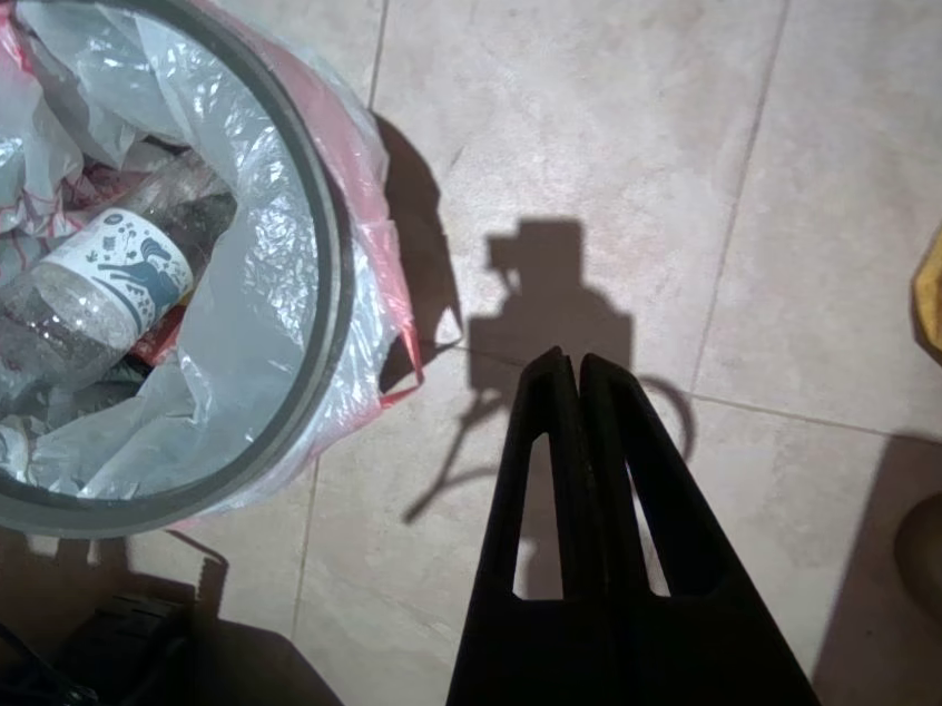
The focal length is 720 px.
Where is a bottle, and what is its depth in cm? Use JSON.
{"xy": [69, 315], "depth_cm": 39.4}
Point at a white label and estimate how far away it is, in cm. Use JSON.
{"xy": [118, 252], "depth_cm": 39.4}
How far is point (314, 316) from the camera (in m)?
0.342
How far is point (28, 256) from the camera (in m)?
0.396
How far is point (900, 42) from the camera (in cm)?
55.0
